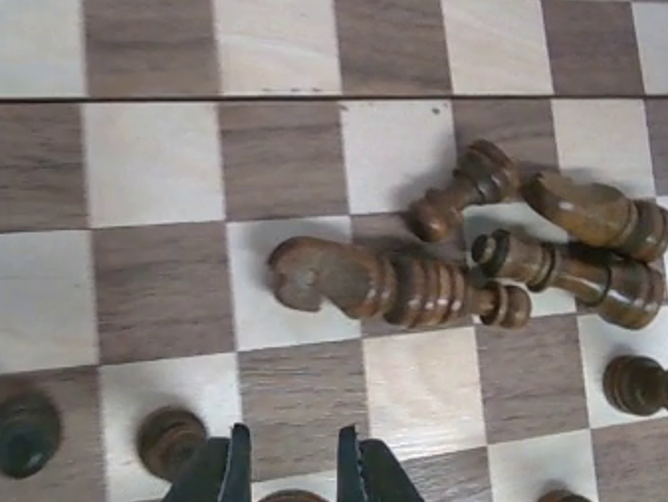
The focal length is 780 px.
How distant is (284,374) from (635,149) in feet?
0.386

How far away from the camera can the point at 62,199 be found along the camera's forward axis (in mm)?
167

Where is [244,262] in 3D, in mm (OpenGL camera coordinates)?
(-21, -3, -180)

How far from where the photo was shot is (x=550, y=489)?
20.3cm

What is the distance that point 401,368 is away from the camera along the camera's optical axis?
0.191 meters

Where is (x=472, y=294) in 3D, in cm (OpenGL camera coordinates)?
(3.2, -1.0, -18.5)

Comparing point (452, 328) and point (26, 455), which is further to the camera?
point (452, 328)

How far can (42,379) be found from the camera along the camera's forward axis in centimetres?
16.3

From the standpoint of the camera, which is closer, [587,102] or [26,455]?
[26,455]

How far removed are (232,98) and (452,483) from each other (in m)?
0.107

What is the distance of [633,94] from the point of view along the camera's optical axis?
0.221 m

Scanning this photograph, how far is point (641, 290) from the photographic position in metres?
0.196

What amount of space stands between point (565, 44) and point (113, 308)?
14.0cm

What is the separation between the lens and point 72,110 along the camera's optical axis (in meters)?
0.169

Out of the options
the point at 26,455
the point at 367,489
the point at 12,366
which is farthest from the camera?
the point at 12,366

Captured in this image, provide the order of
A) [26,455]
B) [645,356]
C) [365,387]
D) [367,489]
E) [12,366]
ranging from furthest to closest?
[645,356]
[365,387]
[12,366]
[26,455]
[367,489]

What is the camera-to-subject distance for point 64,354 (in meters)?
0.165

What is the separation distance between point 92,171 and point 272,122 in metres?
0.044

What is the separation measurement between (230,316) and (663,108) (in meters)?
0.138

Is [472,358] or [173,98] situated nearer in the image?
[173,98]

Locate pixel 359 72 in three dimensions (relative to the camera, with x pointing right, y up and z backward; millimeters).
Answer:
(6, 45, -193)

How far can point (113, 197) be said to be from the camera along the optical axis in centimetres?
17.1

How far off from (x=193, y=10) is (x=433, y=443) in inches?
4.68
